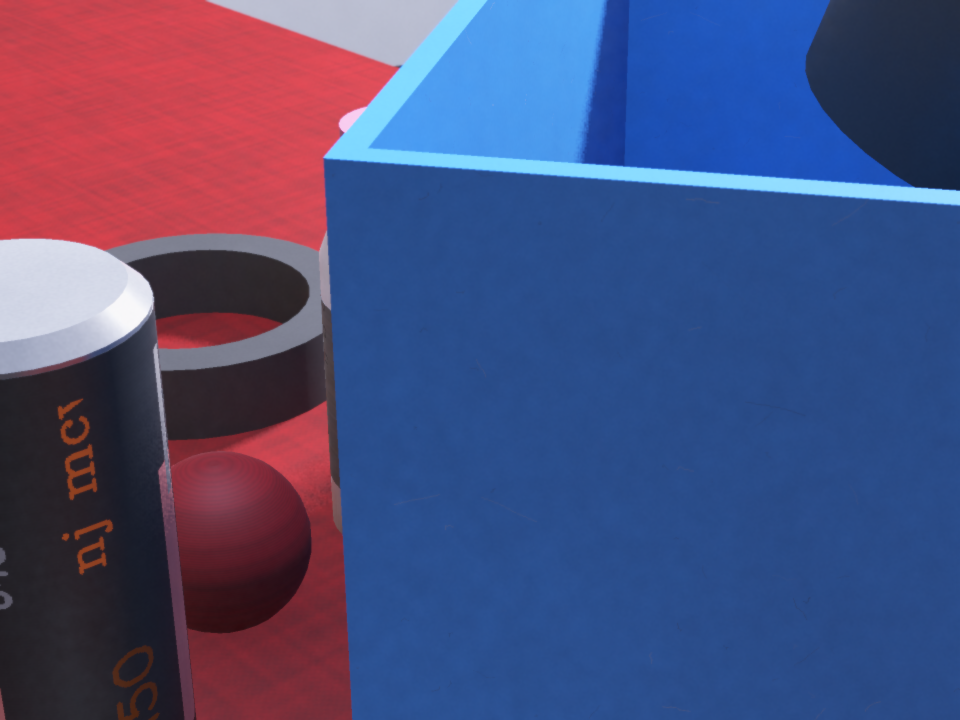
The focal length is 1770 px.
Quick one: depth of the point at [735, 169]? Answer: 57.1 cm
Quick one: depth of the point at [818, 429]? Answer: 27.6 cm
Along the viewing direction, how far away is the point at [146, 327]? Answer: 31.7 cm
